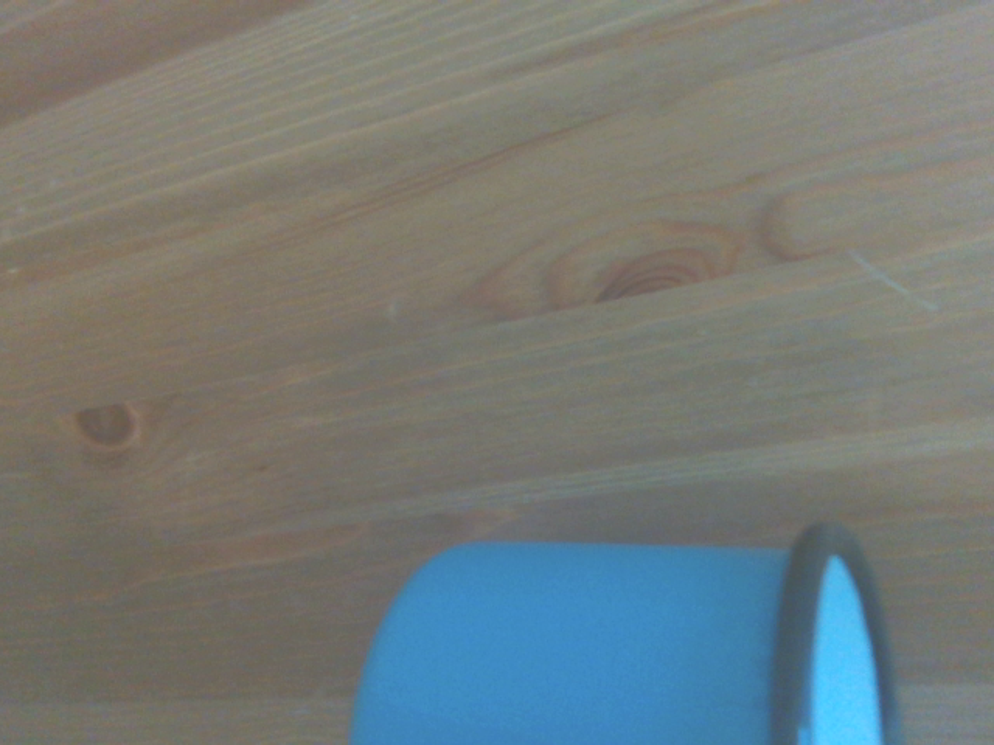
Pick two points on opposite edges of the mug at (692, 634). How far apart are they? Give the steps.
True size ≈ 10.3 cm
Endpoints: (376, 634), (886, 634)
Size in the image = 886 - 376 = 510 px
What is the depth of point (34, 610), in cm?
30.4
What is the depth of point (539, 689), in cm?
15.2
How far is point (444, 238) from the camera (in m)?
0.256
